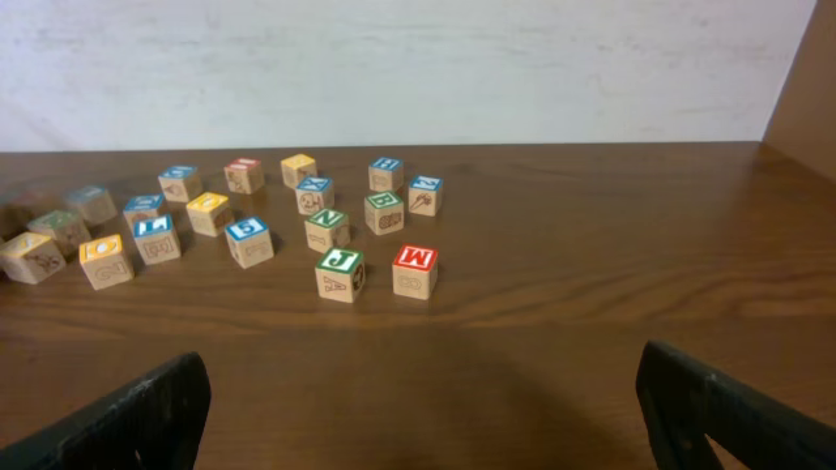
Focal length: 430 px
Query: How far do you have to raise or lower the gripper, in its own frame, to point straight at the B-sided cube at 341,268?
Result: Shift 9.0 cm down.
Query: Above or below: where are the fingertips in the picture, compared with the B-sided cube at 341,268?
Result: The fingertips appear below the B-sided cube at 341,268 in the picture.
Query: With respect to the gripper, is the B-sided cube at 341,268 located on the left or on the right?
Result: Left for the B-sided cube at 341,268.
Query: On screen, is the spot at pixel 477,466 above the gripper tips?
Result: No.
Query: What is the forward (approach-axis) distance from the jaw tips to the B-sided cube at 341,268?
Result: 21.4 cm more.
